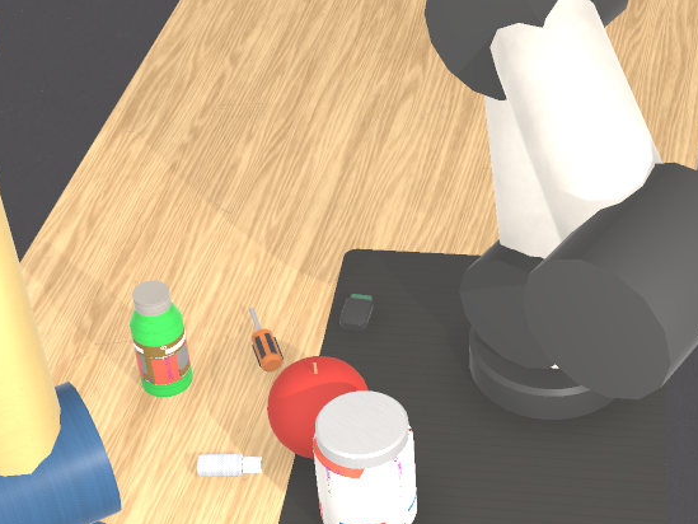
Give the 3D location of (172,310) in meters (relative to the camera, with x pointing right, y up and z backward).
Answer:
(-0.144, -0.040, -1.352)

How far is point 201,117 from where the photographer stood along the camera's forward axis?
1698 millimetres

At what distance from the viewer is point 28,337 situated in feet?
3.454

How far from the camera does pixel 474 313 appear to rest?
132.3 centimetres

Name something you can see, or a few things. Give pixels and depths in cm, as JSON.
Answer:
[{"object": "bottle", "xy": [159, 341], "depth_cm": 135.0}, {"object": "plug", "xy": [356, 312], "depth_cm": 143.9}, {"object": "jar", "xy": [365, 467], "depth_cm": 119.6}]

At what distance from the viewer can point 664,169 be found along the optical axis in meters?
1.027

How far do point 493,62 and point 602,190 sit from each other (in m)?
0.171

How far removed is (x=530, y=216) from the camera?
1.245 meters

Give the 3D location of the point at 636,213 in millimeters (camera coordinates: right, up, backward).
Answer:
(174, 30, -994)

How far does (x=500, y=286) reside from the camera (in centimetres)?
128.4

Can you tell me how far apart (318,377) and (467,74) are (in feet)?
0.894

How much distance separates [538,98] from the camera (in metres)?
1.082

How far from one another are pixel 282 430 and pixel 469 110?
51.4cm

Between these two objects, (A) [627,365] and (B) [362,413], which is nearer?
(A) [627,365]

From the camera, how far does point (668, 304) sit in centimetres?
96.0

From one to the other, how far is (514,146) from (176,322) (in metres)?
0.328
